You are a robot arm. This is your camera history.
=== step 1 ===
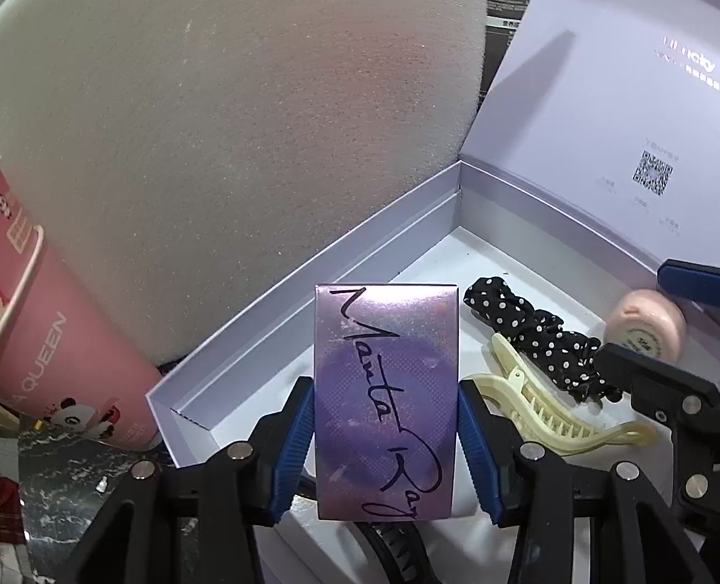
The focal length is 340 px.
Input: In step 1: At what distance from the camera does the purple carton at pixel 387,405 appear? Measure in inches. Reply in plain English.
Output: Maybe 4.3 in.
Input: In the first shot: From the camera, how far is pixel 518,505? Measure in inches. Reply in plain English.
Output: About 2.3 in.
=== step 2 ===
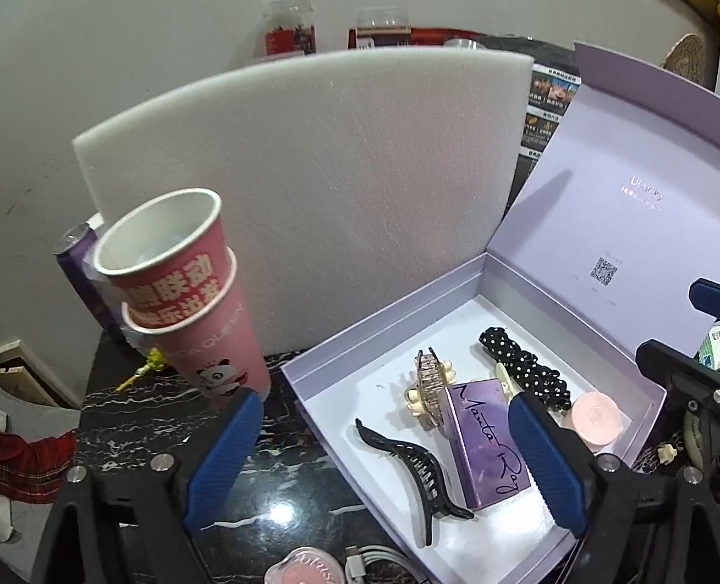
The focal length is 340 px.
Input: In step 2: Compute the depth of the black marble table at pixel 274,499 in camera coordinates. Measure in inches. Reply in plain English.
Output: About 8.6 in from the camera.
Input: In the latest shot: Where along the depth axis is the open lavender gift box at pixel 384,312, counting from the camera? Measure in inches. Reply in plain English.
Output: The camera is 10.8 in from the open lavender gift box at pixel 384,312.
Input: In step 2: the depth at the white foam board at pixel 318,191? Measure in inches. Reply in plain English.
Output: About 9.0 in from the camera.
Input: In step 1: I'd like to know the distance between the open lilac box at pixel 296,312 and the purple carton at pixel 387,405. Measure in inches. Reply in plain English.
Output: roughly 3.2 in
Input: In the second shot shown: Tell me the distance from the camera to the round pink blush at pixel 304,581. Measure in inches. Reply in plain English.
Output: Looks like 6.4 in.
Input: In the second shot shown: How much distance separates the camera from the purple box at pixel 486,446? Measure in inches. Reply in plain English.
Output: The purple box at pixel 486,446 sits about 7.9 in away.
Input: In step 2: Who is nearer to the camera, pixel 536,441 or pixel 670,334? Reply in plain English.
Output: Pixel 536,441 is closest.
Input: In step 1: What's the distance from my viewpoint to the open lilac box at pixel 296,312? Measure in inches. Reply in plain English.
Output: 6.8 in or so.
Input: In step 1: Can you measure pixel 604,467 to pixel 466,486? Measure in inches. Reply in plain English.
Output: Approximately 3.0 in.
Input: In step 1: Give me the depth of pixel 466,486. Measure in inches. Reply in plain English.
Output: Approximately 5.4 in.
